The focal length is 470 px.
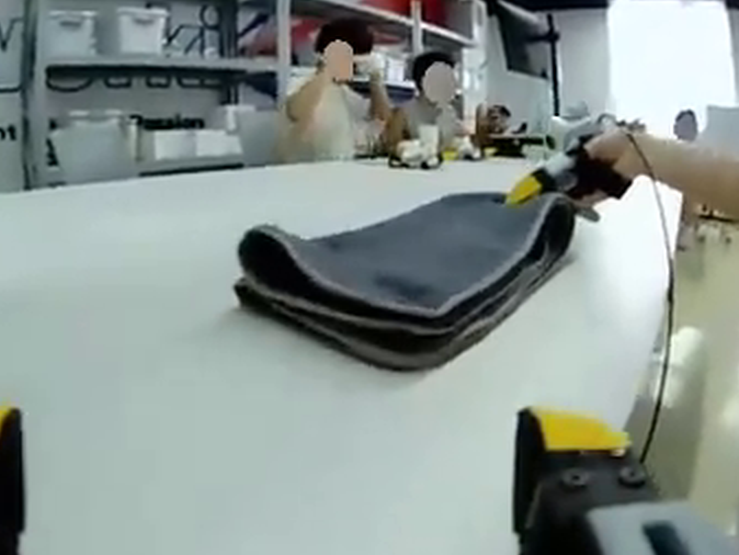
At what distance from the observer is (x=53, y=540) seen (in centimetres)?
11.9

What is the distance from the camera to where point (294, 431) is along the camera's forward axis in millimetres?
211

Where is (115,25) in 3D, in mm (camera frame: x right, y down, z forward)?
(-1213, -1209, 1738)

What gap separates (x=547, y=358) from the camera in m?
0.282

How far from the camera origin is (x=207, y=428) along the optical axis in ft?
0.670

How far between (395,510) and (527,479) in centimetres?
8.5

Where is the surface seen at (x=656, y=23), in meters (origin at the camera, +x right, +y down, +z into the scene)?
(3.887, -2.941, 4.392)

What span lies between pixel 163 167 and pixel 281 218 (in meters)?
1.815

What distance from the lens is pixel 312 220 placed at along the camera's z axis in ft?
2.170

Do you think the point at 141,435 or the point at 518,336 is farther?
the point at 518,336

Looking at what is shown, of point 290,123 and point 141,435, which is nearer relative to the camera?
point 141,435

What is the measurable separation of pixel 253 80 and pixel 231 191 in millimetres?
2595

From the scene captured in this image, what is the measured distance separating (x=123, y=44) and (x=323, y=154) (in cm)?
114.3

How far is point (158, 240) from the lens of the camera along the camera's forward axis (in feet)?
1.718

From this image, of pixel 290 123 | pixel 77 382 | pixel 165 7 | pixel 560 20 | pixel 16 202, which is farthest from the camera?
pixel 560 20

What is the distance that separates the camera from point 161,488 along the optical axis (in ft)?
0.528

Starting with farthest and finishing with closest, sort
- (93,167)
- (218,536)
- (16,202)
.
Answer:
(93,167) > (16,202) > (218,536)

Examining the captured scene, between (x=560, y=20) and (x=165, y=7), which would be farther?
(x=560, y=20)

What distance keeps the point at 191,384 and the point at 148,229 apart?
0.417 m

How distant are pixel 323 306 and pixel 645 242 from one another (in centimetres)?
49.2

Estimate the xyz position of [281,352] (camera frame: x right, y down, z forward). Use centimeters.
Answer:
(-5.4, 4.8, 28.5)

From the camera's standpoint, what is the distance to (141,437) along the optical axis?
189mm

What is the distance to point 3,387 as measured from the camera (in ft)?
0.644
